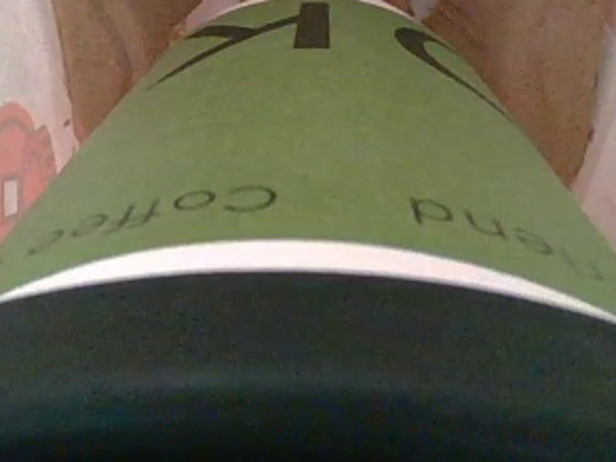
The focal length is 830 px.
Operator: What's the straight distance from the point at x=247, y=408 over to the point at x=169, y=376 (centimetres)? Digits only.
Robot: 0.5
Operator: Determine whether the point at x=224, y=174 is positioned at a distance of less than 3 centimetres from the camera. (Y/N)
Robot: N.
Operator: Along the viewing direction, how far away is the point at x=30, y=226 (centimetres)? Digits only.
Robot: 7.6
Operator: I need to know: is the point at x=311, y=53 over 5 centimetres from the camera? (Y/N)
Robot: Y.
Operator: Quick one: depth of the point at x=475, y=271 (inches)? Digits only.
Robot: 2.4
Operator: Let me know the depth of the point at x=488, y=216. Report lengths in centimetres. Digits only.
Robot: 7.1
